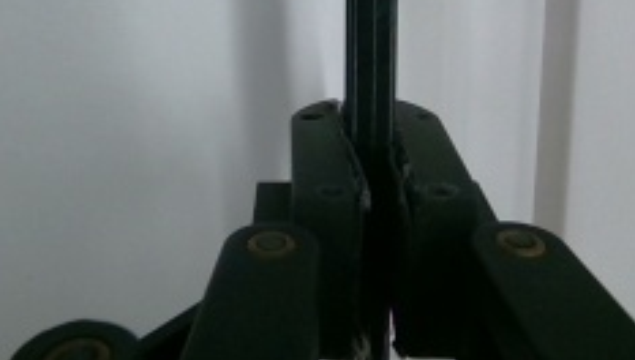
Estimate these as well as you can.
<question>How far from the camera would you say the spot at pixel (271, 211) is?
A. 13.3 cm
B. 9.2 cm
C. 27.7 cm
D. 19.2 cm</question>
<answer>B</answer>
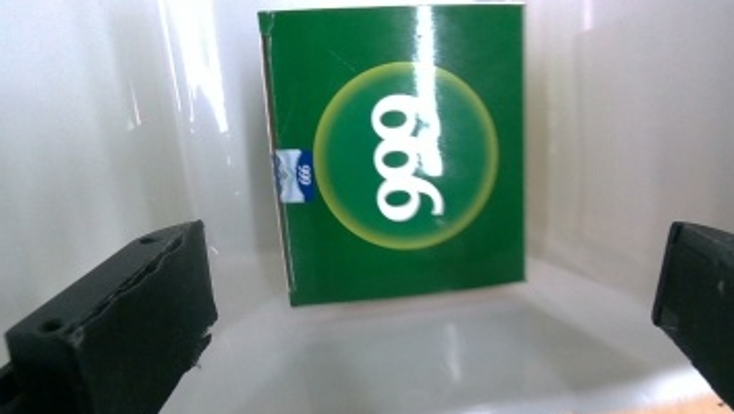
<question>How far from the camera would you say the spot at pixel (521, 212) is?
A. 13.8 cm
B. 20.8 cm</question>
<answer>A</answer>
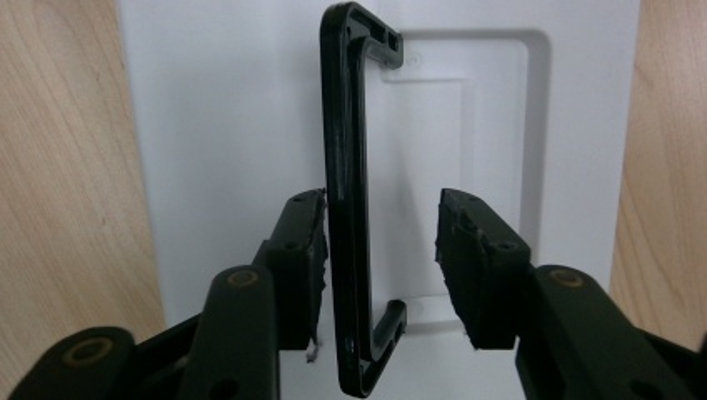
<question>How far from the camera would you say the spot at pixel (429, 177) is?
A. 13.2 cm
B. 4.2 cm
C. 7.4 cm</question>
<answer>A</answer>
